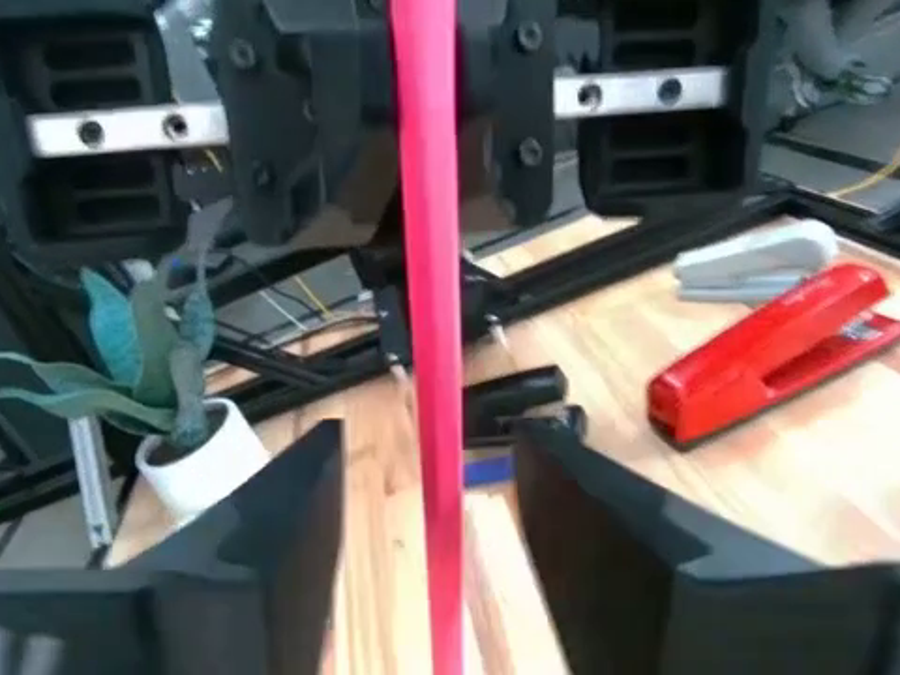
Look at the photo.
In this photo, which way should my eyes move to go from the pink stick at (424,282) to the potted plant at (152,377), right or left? left
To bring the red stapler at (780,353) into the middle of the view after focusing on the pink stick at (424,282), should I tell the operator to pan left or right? right
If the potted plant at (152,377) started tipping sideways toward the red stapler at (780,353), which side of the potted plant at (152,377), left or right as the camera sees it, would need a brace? right
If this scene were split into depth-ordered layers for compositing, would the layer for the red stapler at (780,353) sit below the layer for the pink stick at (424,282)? yes
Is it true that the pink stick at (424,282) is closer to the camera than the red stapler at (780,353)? yes
